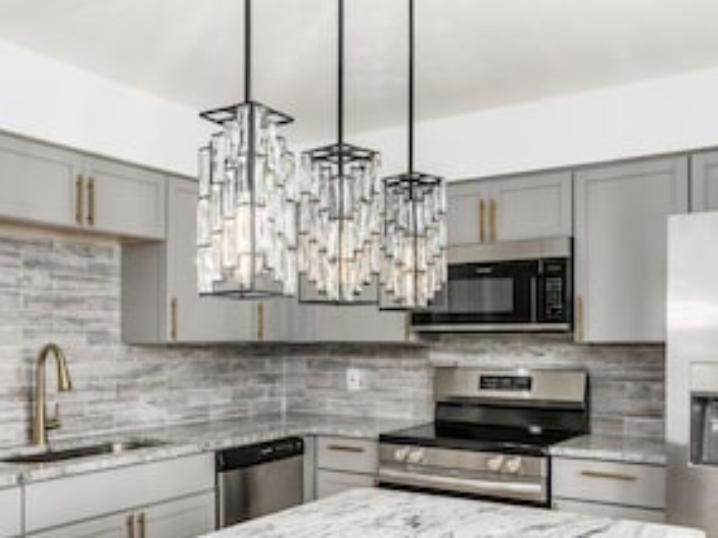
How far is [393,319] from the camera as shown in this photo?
13.3 ft

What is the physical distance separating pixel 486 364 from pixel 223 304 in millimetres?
1352

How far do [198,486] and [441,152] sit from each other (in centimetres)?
193

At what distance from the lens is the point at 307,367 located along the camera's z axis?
4780mm

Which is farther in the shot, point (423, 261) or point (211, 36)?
point (211, 36)

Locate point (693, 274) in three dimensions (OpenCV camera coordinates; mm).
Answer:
(1151, 23, 2827)

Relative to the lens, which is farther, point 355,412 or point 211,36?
point 355,412

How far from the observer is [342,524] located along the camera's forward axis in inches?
81.1

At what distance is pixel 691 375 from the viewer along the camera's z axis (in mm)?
2801

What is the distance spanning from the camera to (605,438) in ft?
11.8

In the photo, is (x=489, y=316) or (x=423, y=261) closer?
(x=423, y=261)

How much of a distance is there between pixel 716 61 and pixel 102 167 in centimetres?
249

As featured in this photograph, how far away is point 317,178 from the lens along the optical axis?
175 centimetres

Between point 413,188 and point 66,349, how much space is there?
2.20 meters

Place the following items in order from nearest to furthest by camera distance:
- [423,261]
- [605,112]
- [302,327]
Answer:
[423,261]
[605,112]
[302,327]

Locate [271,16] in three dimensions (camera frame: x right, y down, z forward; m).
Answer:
(-0.30, -0.85, 2.78)

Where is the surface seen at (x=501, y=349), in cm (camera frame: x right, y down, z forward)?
(71, 41, 405)

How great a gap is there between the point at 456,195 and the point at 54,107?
1.85 meters

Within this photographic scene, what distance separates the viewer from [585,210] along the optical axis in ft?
11.7

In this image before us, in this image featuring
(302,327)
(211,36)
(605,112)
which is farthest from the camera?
(302,327)

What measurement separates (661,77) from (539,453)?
1.62m

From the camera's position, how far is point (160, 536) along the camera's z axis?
3136 mm

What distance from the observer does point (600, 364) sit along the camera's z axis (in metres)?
3.78
